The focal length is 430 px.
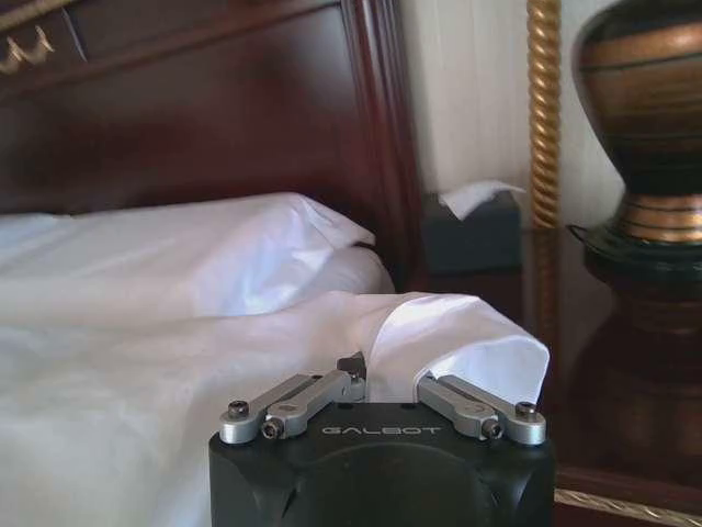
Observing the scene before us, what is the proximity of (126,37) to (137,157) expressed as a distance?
21.2 cm

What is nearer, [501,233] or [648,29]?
[648,29]

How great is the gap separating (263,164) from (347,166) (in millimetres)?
155

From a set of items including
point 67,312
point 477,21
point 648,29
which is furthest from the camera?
point 477,21

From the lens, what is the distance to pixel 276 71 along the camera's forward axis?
0.666m

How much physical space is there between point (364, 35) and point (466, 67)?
0.595ft

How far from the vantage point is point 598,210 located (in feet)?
2.255

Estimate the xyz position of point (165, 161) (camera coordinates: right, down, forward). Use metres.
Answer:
(-0.350, -0.201, 0.824)

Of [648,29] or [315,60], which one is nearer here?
[648,29]

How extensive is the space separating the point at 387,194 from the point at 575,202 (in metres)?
0.304

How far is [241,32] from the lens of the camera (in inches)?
25.93

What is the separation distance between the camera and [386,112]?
64.0cm

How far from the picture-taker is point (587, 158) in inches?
25.97

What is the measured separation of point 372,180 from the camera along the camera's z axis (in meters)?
0.702

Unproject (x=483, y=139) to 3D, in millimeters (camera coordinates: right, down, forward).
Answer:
(225, -209, 710)

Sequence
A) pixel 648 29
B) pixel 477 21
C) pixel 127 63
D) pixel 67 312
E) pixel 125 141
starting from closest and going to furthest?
pixel 648 29 → pixel 67 312 → pixel 477 21 → pixel 127 63 → pixel 125 141

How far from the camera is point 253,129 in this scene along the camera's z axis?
2.385 ft

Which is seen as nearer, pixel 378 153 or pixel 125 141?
pixel 378 153

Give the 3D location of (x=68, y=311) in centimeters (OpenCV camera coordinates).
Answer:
(-35.3, 5.7, 54.1)

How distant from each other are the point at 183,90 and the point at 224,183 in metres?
0.170

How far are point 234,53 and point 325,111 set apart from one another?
0.172 meters

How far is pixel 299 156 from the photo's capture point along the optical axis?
728 millimetres

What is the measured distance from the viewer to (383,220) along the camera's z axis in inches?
28.59
